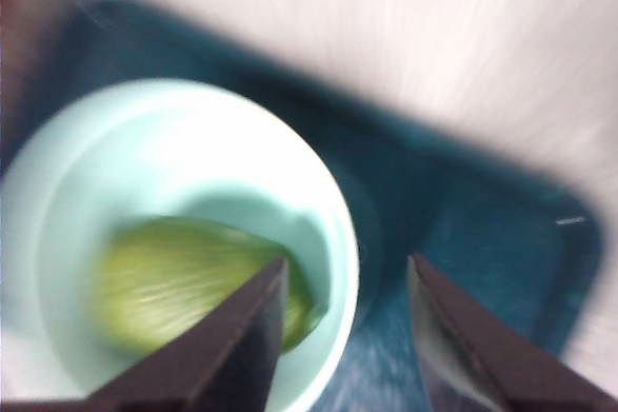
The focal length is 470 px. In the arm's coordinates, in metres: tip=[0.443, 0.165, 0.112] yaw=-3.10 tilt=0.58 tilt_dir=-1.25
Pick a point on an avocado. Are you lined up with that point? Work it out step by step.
Avocado: at (174, 279)
Going straight down, the gripper lands at: (361, 268)
Gap right in the image ≈ -0.060 m
Gap up in the image ≈ -0.004 m
Image right, in the arm's axes = (cos(yaw), sin(yaw)) = (cos(-3.10), sin(-3.10)) = (-0.999, -0.042)
Image up, in the arm's axes = (-sin(yaw), cos(yaw)) = (0.042, -0.999)
Move = gap right × image right + gap up × image up = -0.060 × (-0.999, -0.042) + (-0.004) × (0.042, -0.999) = (0.060, 0.007) m
New position = tip + move = (0.443, 0.165) + (0.060, 0.007) = (0.503, 0.172) m
Distance to move = √(0.060² + 0.007²) = 0.060 m
Lined up (within 0.02 m)? 0.060 ≥ 0.02, so no
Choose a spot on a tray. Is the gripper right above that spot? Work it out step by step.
Tray: at (474, 212)
Going straight down, the gripper lands at: (361, 268)
Gap right in the image ≈ 0.039 m
Gap up in the image ≈ 0.020 m
Image right, in the arm's axes = (cos(yaw), sin(yaw)) = (cos(-3.10), sin(-3.10)) = (-0.999, -0.042)
Image up, in the arm's axes = (-sin(yaw), cos(yaw)) = (0.042, -0.999)
Move = gap right × image right + gap up × image up = 0.039 × (-0.999, -0.042) + 0.020 × (0.042, -0.999) = (-0.038, -0.022) m
New position = tip + move = (0.443, 0.165) + (-0.038, -0.022) = (0.405, 0.143) m
Distance to move = √((-0.038)² + (-0.022)²) = 0.044 m
Lined up (within 0.02 m)? 0.044 ≥ 0.02, so no
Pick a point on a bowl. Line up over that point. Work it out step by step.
Bowl: at (63, 180)
Going straight down, the gripper lands at: (361, 268)
Gap right in the image ≈ -0.108 m
Gap up in the image ≈ 0.029 m
Image right, in the arm's axes = (cos(yaw), sin(yaw)) = (cos(-3.10), sin(-3.10)) = (-0.999, -0.042)
Image up, in the arm's axes = (-sin(yaw), cos(yaw)) = (0.042, -0.999)
Move = gap right × image right + gap up × image up = -0.108 × (-0.999, -0.042) + 0.029 × (0.042, -0.999) = (0.109, -0.024) m
New position = tip + move = (0.443, 0.165) + (0.109, -0.024) = (0.552, 0.141) m
Distance to move = √(0.109² + (-0.024)²) = 0.112 m
Lined up already (within 0.02 m)? 0.112 ≥ 0.02, so no
